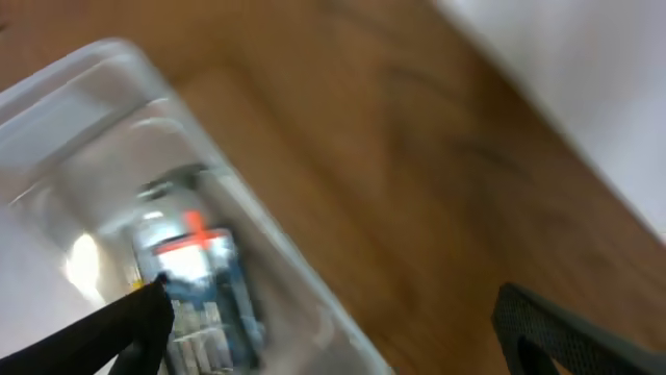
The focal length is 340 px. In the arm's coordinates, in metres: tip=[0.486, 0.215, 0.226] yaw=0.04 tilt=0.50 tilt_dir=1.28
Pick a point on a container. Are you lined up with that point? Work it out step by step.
Container: at (100, 129)
Spot straight below the gripper: (288, 231)
Error right in the picture ≈ -0.169 m
Error up in the picture ≈ 0.092 m
Picture right, in the arm's axes = (cos(yaw), sin(yaw)) = (cos(0.04), sin(0.04)) = (0.999, 0.040)
Picture up, in the arm's axes = (-sin(yaw), cos(yaw)) = (-0.040, 0.999)
Move = error right · picture right + error up · picture up = -0.169 · (0.999, 0.040) + 0.092 · (-0.040, 0.999) = (-0.173, 0.085) m
New position = tip + move = (0.486, 0.215) + (-0.173, 0.085) = (0.313, 0.300) m
Distance to move = √((-0.173)² + 0.085²) = 0.193 m
Lined up (within 0.02 m)? 0.193 ≥ 0.02, so no
